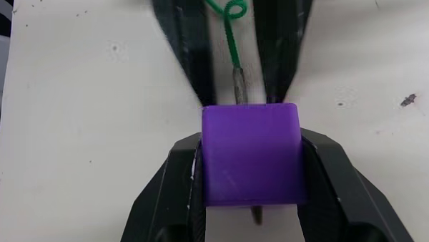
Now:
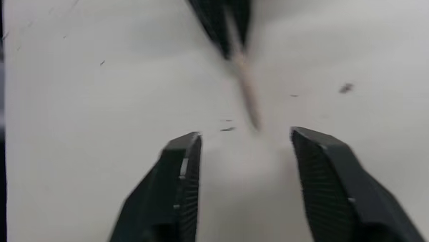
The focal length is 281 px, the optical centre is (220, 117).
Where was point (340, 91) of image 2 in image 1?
[402, 103]
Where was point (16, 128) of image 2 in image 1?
[13, 115]
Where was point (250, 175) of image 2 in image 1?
hidden
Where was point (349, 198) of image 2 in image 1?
on the gripper
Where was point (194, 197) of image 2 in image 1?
on the gripper
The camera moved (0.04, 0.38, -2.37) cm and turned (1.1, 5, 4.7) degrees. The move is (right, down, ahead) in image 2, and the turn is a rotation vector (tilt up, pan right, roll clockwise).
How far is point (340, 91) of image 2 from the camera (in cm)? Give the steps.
Match in image 1: (402, 103)
Lens distortion: small
Without the rotation = (402, 103) rotated by (-1.1, -5, -4.7) degrees = (367, 96)
Disparity in x = 367 - 340 = 27 px
Pixels from centre = 367 - 220 = 147 px
Depth = (focal length * move right - pixels from centre * move ahead) / disparity = (281 * 0.04 - 147 * (-2.37)) / 27 = (11.24 - (-348.39)) / 27 = 359.63 / 27 = 13.3 cm
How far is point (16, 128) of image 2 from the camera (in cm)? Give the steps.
Match in image 1: (13, 115)
Lens distortion: small
Without the rotation = (13, 115) rotated by (-1.1, -5, -4.7) degrees = (-27, 140)
Disparity in x = -27 - 16 = -43 px
Pixels from centre = -27 - 220 = -247 px
Depth = (focal length * move right - pixels from centre * move ahead) / disparity = (281 * 0.04 - (-247) * (-2.37)) / (-43) = (11.24 - 585.39) / (-43) = -574.15 / (-43) = 13.4 cm
